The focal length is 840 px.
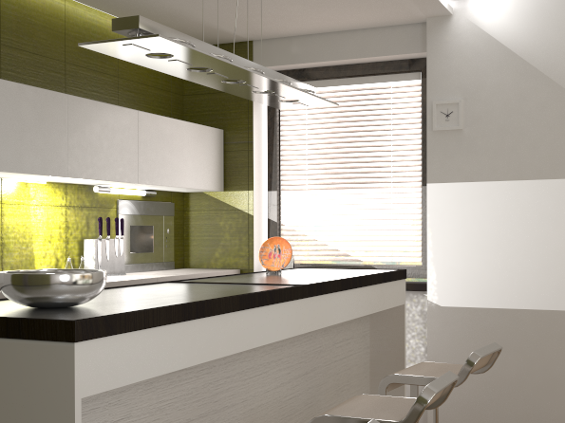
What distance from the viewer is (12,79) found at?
4476mm

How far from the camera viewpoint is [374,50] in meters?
5.50

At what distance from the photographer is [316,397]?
403 centimetres

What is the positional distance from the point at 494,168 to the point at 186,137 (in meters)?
1.94

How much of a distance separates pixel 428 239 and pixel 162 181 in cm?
168

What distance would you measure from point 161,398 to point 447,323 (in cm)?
276

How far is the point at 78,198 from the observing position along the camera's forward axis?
16.3 ft

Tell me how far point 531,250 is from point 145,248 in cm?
245

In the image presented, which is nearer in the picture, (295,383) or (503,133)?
(295,383)

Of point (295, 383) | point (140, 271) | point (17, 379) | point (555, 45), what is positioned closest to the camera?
point (17, 379)

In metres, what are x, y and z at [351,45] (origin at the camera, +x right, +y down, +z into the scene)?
(0.45, -1.09, 5.56)

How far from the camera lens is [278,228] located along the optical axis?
5933 mm

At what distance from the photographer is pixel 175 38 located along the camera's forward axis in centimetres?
295

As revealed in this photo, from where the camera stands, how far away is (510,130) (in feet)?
16.5

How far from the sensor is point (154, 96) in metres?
5.73

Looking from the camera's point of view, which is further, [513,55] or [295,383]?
[513,55]

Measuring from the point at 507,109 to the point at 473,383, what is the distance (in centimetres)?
166

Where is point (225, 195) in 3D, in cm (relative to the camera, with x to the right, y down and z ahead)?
(-40, -11, 592)

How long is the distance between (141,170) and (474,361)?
2405 mm

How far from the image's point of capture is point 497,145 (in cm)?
505

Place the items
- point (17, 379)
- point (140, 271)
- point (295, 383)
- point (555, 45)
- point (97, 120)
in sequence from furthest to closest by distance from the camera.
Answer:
point (140, 271) → point (555, 45) → point (97, 120) → point (295, 383) → point (17, 379)

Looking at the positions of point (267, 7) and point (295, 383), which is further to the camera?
point (267, 7)

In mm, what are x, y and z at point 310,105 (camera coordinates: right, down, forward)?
(144, -535, 4276)
